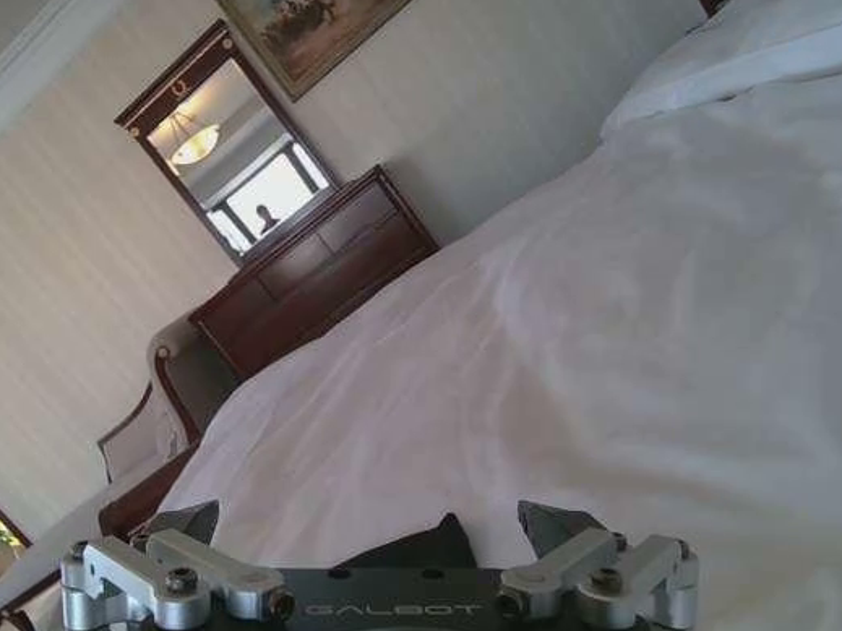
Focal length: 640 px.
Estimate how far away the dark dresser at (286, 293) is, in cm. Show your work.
True size ≈ 113.0 cm
Endpoints: (215, 346), (407, 205)
Apparent size = √((407 - 215)² + (346 - 205)²) = 238 px
Depth = focal length · true size / apparent size = 640 · 113.0 / 238 = 303.9 cm
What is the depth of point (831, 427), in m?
0.28
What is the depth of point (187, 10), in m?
3.09
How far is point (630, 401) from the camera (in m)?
0.39
